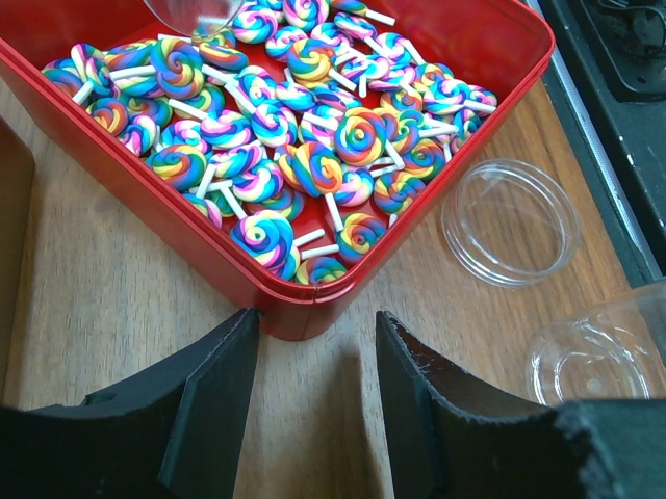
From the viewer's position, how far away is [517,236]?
20.8 centimetres

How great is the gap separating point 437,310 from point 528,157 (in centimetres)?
11.4

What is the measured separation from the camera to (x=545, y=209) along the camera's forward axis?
0.716 feet

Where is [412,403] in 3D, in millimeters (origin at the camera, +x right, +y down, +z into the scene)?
(15, 31, 82)

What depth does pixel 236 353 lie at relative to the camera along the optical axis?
0.11 m

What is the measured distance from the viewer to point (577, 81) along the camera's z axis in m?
0.28

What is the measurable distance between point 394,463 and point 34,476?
0.08 meters

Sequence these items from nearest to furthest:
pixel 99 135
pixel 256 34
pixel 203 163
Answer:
pixel 99 135
pixel 203 163
pixel 256 34

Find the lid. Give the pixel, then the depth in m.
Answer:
(511, 220), 0.211 m

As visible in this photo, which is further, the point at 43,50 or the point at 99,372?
the point at 43,50

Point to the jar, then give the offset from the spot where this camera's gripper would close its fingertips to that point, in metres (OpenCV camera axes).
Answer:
(598,359), offset (0.129, 0.025, 0.039)

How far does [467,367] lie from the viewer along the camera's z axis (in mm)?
176

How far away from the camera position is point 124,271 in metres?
0.17

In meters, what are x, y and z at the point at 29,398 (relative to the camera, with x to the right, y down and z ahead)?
(-0.112, 0.053, 0.145)

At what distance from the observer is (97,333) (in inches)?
6.19

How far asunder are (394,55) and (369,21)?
3.5 cm

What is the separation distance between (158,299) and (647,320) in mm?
231

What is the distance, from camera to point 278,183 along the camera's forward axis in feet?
0.58

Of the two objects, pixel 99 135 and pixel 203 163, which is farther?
pixel 203 163
